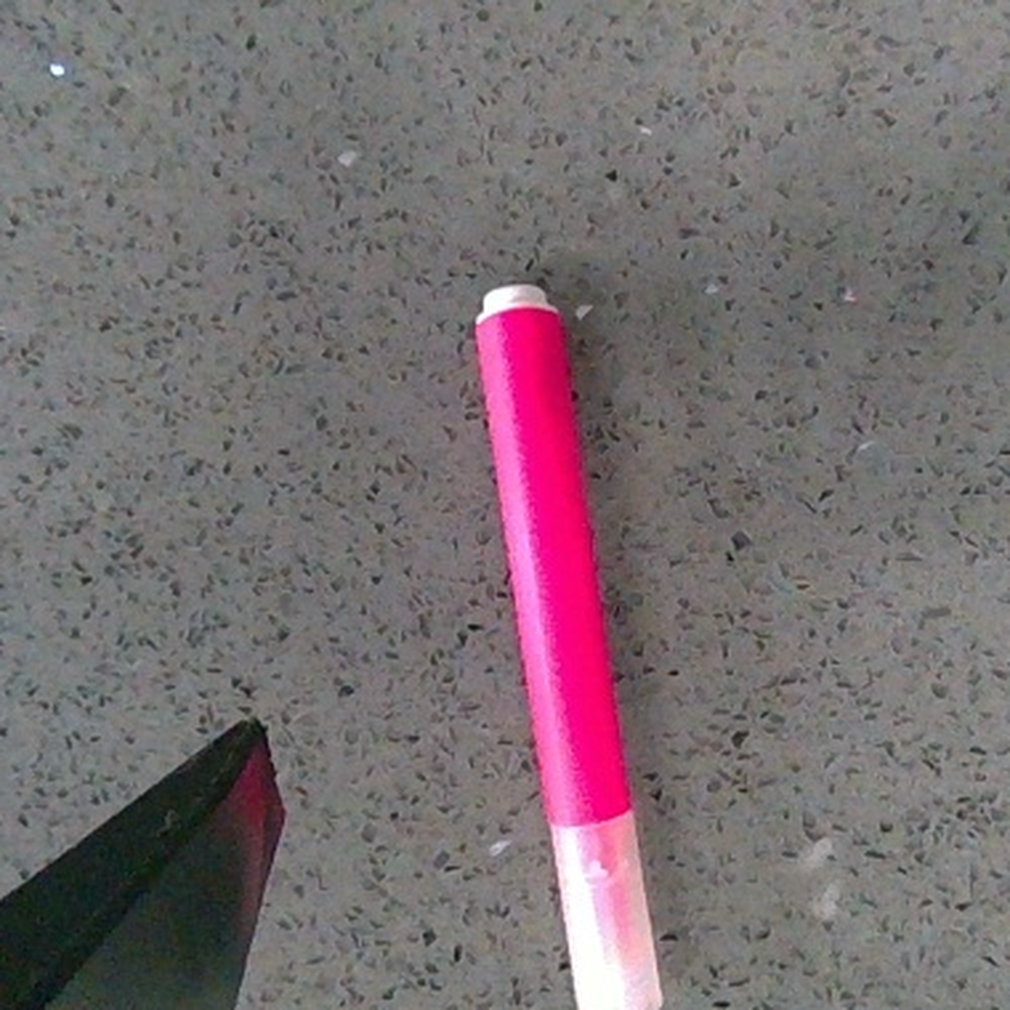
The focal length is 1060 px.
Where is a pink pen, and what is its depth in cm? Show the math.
Position in the image: (524, 346)
Endpoints: (525, 663), (607, 651)
Span in pixels = √((607 − 525)² + (663 − 651)²) = 83 px
True span ≈ 1.4 cm
Depth = focal length × true span ÷ span in pixels = 1060 × 1.4 ÷ 83 = 17.9 cm
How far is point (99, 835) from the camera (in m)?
0.081
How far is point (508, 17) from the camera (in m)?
0.203
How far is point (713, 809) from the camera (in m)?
0.190
